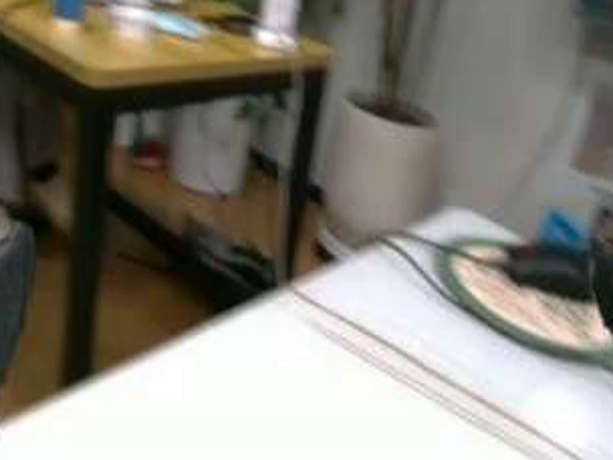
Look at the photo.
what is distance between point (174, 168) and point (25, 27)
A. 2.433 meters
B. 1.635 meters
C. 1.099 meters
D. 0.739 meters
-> B.
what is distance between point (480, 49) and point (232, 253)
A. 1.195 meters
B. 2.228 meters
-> A.
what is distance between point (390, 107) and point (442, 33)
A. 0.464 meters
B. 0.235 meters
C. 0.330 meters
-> C.
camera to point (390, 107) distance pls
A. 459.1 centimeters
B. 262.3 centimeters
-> B.
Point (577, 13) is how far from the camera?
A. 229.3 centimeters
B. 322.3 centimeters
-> A.
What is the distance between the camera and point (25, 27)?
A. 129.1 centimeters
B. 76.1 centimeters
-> A.
